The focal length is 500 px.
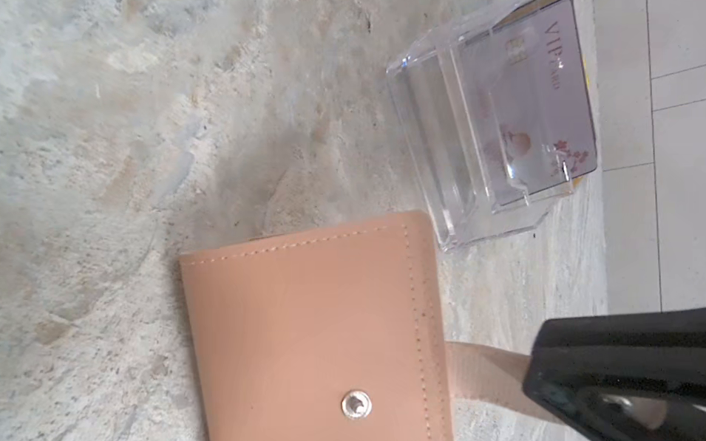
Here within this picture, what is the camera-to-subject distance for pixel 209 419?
0.146 metres

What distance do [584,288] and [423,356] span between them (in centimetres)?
47.6

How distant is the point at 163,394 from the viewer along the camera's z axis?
0.137 meters

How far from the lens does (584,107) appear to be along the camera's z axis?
29.9cm

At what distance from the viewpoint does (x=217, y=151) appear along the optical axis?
6.56 inches

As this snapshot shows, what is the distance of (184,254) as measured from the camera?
14.6 centimetres

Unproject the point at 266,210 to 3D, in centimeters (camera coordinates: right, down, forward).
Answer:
(-3.3, -0.2, 18.3)

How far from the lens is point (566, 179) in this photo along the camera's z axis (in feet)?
0.999

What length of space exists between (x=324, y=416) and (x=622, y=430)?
0.282 feet

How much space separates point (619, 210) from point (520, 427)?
17.87 inches

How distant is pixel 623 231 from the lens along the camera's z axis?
0.746 metres

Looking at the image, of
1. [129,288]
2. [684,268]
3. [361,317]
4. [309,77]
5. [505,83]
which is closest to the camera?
[129,288]

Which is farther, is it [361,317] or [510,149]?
[510,149]

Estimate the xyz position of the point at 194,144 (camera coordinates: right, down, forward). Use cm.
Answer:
(-5.2, -2.3, 15.9)

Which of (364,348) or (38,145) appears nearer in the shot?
(38,145)

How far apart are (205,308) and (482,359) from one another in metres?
0.098

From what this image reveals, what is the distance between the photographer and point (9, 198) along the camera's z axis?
10.9 centimetres

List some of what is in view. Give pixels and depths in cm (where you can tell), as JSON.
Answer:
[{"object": "small metal stud", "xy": [355, 404], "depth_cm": 15.5}, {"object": "clear plastic box", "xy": [447, 142]}]
